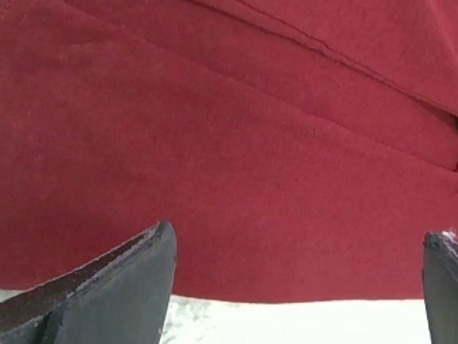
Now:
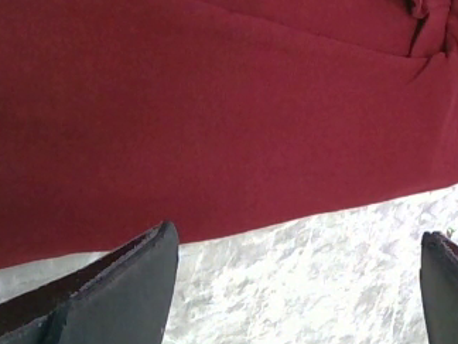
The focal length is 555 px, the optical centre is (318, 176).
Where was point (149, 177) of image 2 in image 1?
[220, 239]
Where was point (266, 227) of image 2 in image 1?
[312, 303]
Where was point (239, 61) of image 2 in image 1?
[308, 154]
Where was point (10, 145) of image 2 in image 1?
[120, 193]
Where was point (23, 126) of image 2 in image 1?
[132, 180]
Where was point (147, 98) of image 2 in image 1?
[230, 173]
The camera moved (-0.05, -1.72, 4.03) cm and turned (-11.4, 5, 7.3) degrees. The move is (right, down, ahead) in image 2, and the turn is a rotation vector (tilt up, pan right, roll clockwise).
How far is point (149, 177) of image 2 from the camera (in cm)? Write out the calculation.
Match in image 1: (220, 239)
Lens distortion: small
Corrected for the turn = (220, 239) rotated by (11.4, -5, -7.3) degrees = (172, 144)
Disparity in y = 144 − 177 = -33 px
Pixels from centre = 144 − 176 = -32 px
Depth = (focal length × move down − pixels from centre × move ahead) / disparity = (555 × (-1.72) − (-32) × 4.03) / (-33) = (-954.6 − (-128.96)) / (-33) = -825.64 / (-33) = 25.0 cm
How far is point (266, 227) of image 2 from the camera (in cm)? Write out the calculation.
Match in image 1: (312, 303)
Lens distortion: small
Corrected for the turn = (312, 303) rotated by (11.4, -5, -7.3) degrees = (273, 194)
Disparity in y = 194 − 227 = -33 px
Pixels from centre = 194 − 176 = 18 px
Depth = (focal length × move down − pixels from centre × move ahead) / disparity = (555 × (-1.72) − 18 × 4.03) / (-33) = (-954.6 − 72.54) / (-33) = -1027.14 / (-33) = 31.1 cm
